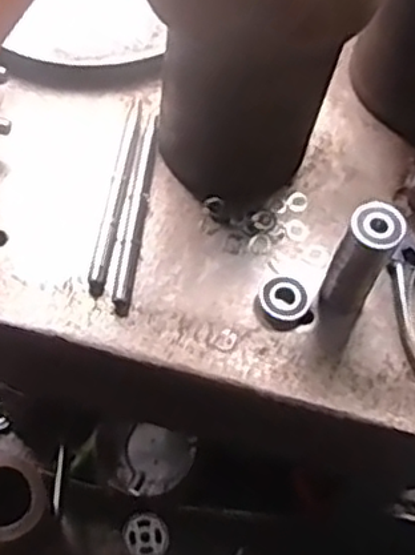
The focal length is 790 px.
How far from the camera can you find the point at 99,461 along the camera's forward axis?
0.899 meters

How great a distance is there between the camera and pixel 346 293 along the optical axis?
54.7 cm

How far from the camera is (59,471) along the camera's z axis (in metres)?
0.868

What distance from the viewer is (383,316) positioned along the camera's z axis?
0.570 metres

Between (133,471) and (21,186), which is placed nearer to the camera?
(21,186)

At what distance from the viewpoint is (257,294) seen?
56.6cm

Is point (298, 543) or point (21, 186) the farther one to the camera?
point (298, 543)

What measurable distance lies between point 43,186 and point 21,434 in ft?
1.445

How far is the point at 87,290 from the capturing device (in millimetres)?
554

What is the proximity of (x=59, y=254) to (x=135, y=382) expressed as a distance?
1.219ft

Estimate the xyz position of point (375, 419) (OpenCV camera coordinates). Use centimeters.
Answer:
(10.7, 9.4, 53.7)

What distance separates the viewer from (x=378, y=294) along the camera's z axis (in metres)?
0.577

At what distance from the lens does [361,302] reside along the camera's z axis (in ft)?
1.848

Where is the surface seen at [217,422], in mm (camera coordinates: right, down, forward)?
(9, 168, 923)

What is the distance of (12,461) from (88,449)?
128 mm

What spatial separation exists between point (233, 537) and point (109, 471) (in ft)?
0.513

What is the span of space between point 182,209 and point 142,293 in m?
0.075

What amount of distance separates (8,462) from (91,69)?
1.320 feet

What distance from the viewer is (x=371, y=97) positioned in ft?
2.169

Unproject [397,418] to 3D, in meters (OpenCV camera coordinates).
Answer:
(0.121, 0.092, 0.537)
